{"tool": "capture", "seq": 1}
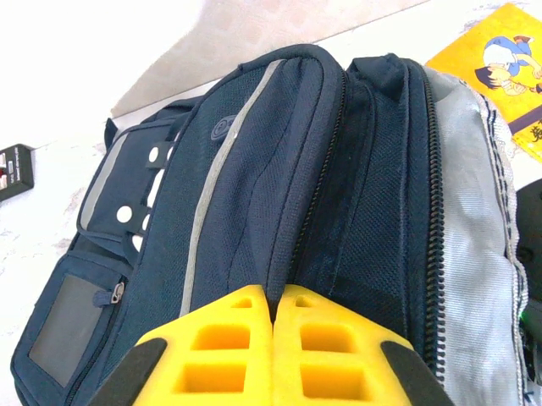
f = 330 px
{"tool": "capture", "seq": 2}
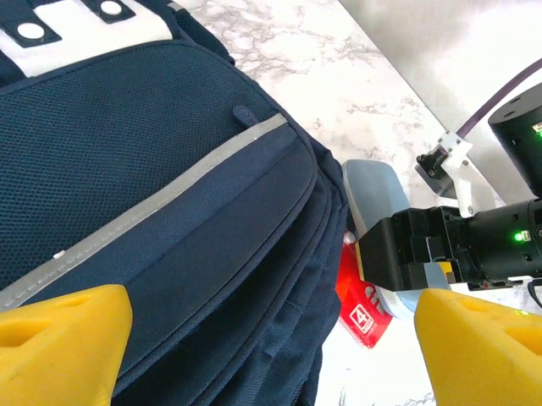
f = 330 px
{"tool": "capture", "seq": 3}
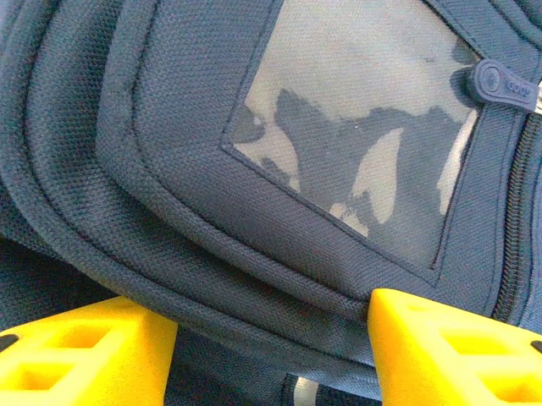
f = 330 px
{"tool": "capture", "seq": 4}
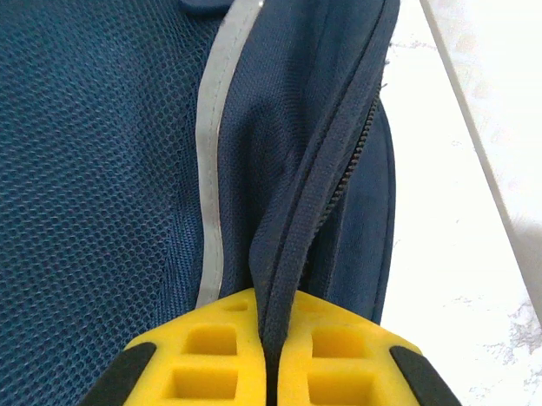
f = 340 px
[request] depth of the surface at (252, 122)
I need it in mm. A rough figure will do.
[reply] 119 millimeters
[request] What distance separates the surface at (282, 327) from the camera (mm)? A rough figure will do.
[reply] 65 millimeters
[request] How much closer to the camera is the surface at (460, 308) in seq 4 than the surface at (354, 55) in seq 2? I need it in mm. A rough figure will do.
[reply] 218 millimeters
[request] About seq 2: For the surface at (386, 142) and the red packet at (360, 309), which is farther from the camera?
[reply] the surface at (386, 142)
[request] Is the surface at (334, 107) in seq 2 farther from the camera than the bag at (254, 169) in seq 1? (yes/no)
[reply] yes
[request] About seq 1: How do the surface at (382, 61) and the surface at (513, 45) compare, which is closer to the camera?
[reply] the surface at (382, 61)
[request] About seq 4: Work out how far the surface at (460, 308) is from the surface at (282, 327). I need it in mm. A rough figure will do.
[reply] 357 millimeters
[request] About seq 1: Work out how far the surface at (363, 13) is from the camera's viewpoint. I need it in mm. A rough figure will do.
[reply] 460 millimeters
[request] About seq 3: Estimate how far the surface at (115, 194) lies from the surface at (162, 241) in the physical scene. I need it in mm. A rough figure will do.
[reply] 14 millimeters
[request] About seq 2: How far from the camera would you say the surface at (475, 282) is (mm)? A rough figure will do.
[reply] 255 millimeters
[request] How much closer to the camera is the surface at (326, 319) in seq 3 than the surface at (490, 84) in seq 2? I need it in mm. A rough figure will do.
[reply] 446 millimeters
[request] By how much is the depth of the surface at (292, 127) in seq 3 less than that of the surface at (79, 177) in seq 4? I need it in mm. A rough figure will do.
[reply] 31 millimeters
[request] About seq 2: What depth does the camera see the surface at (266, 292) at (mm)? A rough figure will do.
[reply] 166 millimeters
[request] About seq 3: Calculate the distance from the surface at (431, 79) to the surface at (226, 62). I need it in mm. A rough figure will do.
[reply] 83 millimeters
